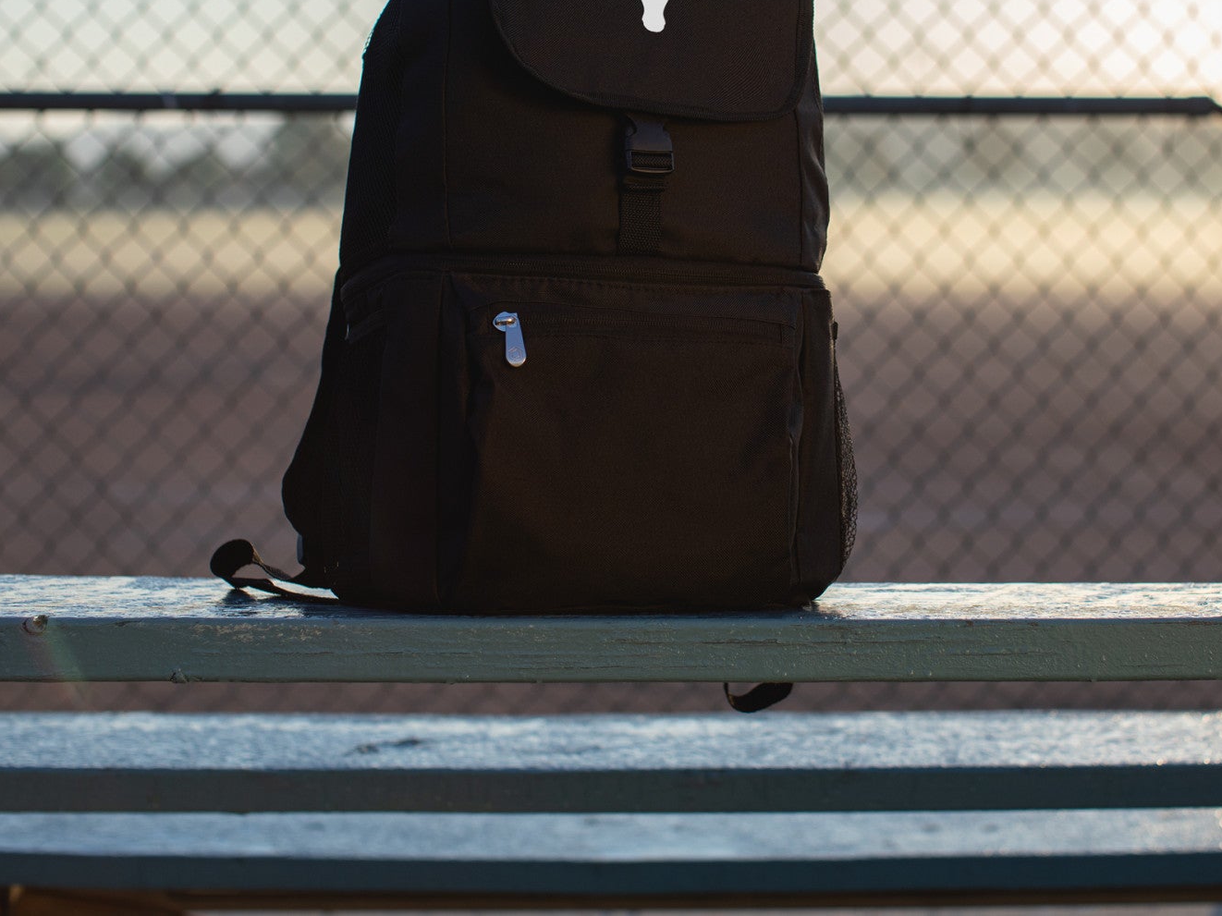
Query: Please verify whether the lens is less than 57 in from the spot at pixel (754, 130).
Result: Yes
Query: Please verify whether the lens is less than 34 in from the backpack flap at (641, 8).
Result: No
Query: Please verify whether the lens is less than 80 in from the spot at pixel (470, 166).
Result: Yes
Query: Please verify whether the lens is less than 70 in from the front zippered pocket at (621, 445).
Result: Yes
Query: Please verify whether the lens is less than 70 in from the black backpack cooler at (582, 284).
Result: Yes
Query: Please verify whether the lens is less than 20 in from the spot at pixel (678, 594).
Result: No
